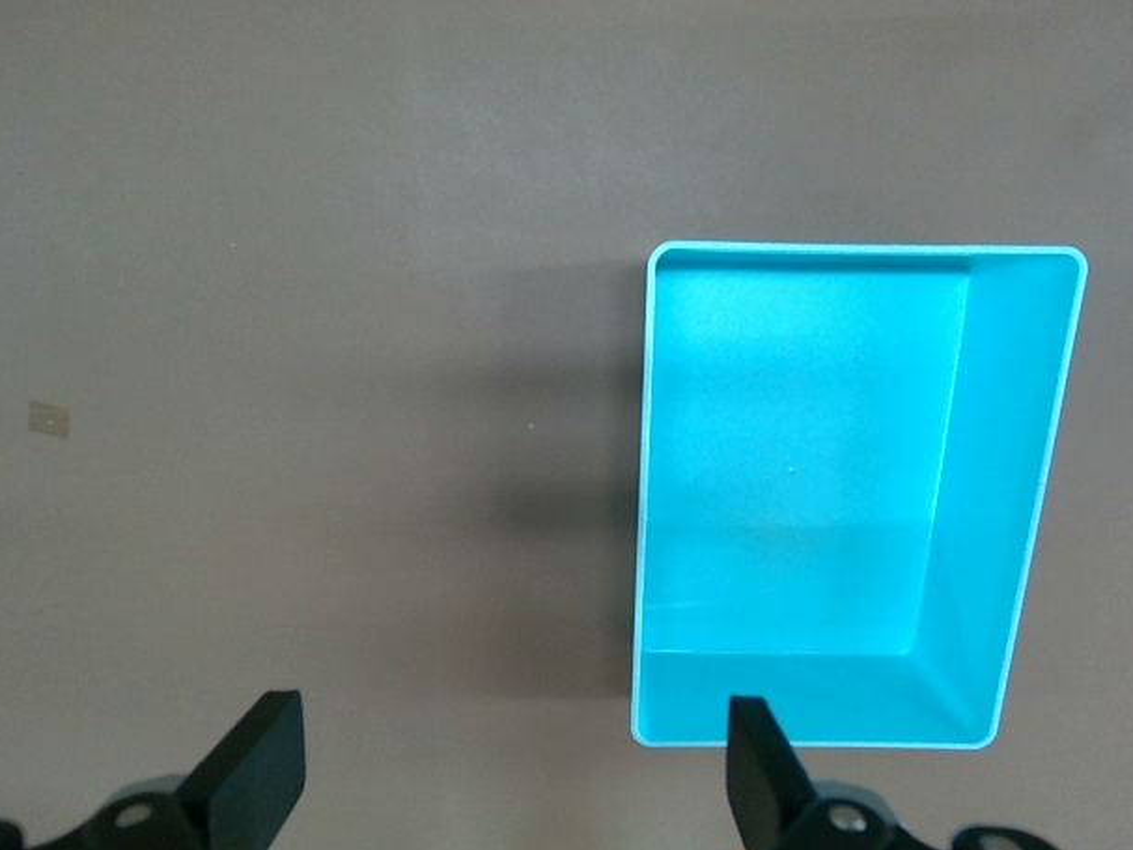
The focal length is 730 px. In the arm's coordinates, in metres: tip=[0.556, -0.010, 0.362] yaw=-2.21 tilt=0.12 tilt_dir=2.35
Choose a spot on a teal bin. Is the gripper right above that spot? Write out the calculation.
Teal bin: at (853, 402)
Going straight down, the gripper lands at: (558, 415)
Gap right in the picture ≈ 0.211 m
Gap up in the picture ≈ 0.008 m
Picture right, in the arm's axes = (cos(yaw), sin(yaw)) = (cos(-2.21), sin(-2.21)) = (-0.597, -0.803)
Picture up, in the arm's axes = (-sin(yaw), cos(yaw)) = (0.803, -0.597)
Move = gap right × picture right + gap up × picture up = 0.211 × (-0.597, -0.803) + 0.008 × (0.803, -0.597) = (-0.120, -0.174) m
Target = tip + move = (0.556, -0.010) + (-0.120, -0.174) = (0.436, -0.184) m
Distance to move = √((-0.120)² + (-0.174)²) = 0.211 m
Lined up (within 0.02 m)? 0.211 ≥ 0.02, so no
